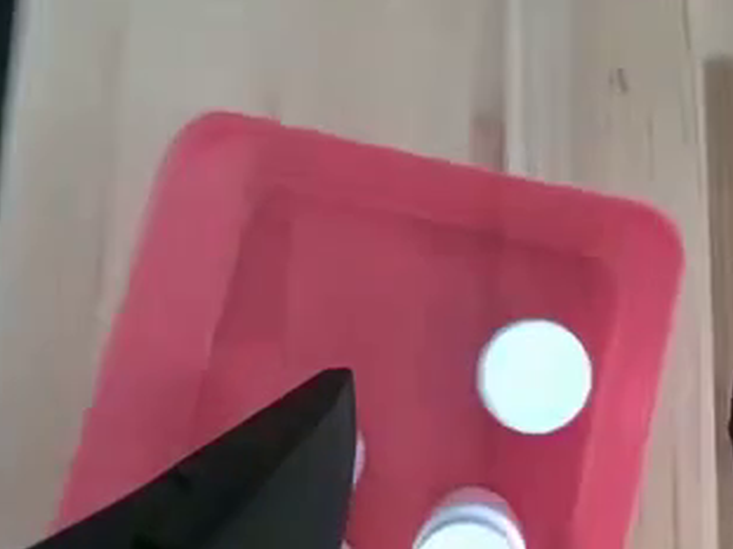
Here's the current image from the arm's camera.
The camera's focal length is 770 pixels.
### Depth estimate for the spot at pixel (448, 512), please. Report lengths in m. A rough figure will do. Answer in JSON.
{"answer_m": 0.25}

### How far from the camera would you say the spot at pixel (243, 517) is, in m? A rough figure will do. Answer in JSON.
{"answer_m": 0.07}

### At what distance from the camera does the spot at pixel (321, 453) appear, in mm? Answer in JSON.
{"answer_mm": 90}

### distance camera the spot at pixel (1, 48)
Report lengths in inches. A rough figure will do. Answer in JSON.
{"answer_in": 15}

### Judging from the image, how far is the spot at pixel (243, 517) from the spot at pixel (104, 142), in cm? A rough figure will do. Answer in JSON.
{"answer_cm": 32}

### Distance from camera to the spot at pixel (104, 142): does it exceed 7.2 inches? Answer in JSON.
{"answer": true}

